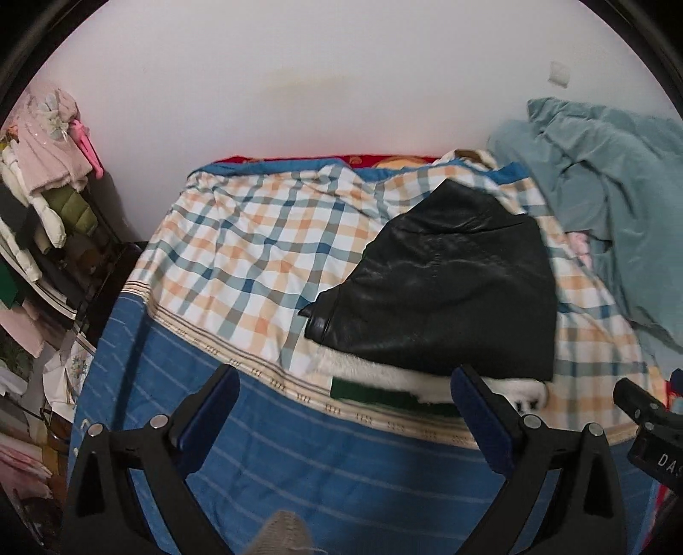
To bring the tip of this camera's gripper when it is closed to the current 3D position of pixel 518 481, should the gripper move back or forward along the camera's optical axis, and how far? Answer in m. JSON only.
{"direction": "back", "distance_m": 0.088}

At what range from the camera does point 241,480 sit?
0.936ft

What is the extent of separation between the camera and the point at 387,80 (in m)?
0.541

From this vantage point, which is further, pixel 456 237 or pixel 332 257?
pixel 332 257

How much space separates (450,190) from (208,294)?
457 mm

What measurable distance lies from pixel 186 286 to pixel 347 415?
1.367ft

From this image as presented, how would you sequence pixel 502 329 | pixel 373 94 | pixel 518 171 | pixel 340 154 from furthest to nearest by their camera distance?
pixel 340 154 > pixel 373 94 > pixel 518 171 > pixel 502 329

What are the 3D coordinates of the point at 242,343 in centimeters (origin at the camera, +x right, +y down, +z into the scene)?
(-17.0, 9.1, 41.3)

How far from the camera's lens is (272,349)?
0.404 m

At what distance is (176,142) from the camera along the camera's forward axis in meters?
0.741

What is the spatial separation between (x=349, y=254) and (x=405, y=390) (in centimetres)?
29.9

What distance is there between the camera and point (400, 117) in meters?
0.631

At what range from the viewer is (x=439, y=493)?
0.253 metres

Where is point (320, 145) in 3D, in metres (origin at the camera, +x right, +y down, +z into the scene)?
(-0.075, -0.460, 0.748)

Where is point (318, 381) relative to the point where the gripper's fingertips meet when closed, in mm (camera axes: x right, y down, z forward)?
(-37, 101, 240)

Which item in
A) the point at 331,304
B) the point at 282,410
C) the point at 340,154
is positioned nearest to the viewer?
the point at 331,304

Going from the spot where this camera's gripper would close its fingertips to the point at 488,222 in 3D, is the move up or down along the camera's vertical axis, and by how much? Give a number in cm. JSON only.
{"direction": "up", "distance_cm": 10.9}

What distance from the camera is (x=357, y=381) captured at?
282 mm

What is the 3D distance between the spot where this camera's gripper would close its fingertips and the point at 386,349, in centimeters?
13.4

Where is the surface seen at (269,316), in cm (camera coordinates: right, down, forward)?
(-12.7, 4.8, 43.7)

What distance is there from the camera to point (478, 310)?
24.0 cm

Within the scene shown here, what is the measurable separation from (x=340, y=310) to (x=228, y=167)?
2.349 ft

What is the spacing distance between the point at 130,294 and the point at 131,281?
58mm

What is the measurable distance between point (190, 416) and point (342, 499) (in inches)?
12.28

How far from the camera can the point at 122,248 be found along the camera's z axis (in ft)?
3.963

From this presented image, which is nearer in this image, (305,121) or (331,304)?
(331,304)

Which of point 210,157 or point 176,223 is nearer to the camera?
point 176,223
